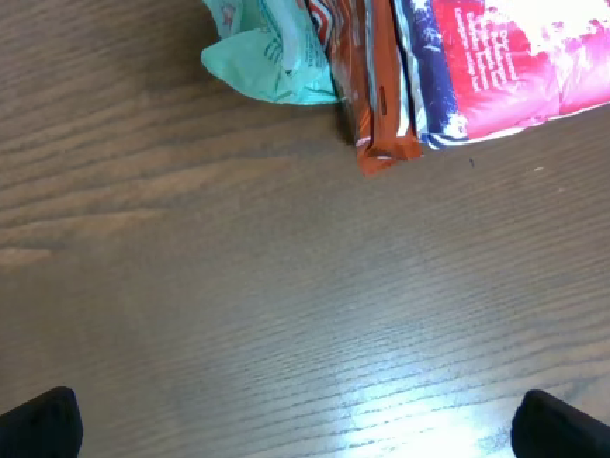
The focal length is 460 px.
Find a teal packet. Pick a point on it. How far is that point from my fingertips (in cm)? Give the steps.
Where the fingertips would meet: at (287, 414), depth ≈ 9.5 cm
Teal packet: at (266, 58), depth ≈ 22.4 cm
Forward = object depth − fingertip depth = 22.4 − 9.5 = 12.9 cm
Right of the fingertips ≈ -1.2 cm
Down from the fingertips ≈ -13.0 cm
Distance = √(forward² + right² + down²) = √(12.9² + (-1.2)² + (-13.0)²) = 18.4 cm
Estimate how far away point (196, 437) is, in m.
0.281
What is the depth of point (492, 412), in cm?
27.1
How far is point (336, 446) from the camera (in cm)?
27.6
